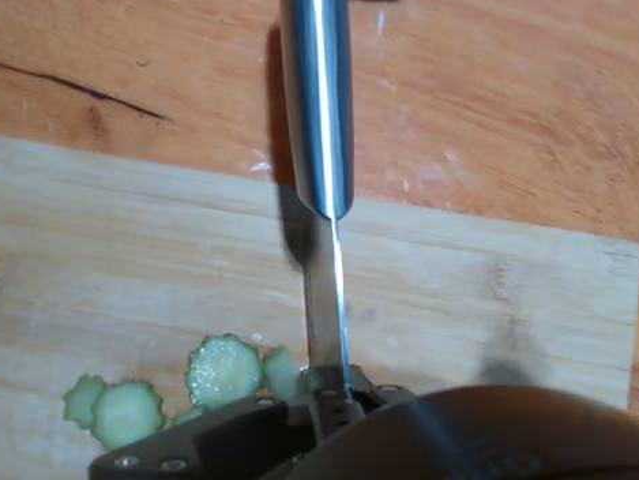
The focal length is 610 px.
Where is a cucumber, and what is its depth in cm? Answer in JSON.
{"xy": [225, 370], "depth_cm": 26.6}
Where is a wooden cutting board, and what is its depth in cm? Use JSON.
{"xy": [82, 257], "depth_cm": 28.3}
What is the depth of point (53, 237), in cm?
28.5
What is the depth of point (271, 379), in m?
0.27
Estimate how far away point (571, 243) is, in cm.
26.9
